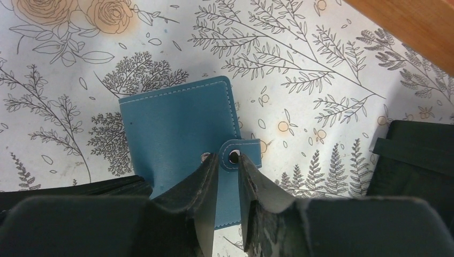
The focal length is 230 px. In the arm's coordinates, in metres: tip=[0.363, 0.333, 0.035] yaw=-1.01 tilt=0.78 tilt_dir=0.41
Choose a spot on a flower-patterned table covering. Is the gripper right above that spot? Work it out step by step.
Flower-patterned table covering: pixel (328, 77)
Spot straight below the gripper: (227, 158)
Offset right in the picture ≈ 0.085 m
Offset up in the picture ≈ 0.056 m
Picture right, in the arm's axes = (cos(yaw), sin(yaw)) = (cos(-1.01), sin(-1.01)) = (0.532, -0.847)
Picture up, in the arm's axes = (-sin(yaw), cos(yaw)) = (0.847, 0.532)
Move = offset right × picture right + offset up × picture up = 0.085 × (0.532, -0.847) + 0.056 × (0.847, 0.532) = (0.093, -0.042) m
Target = tip + move = (0.363, 0.333) + (0.093, -0.042) = (0.456, 0.291) m
Length of the move = √(0.093² + (-0.042)²) = 0.102 m
Lined up (within 0.02 m)? 0.102 ≥ 0.02, so no
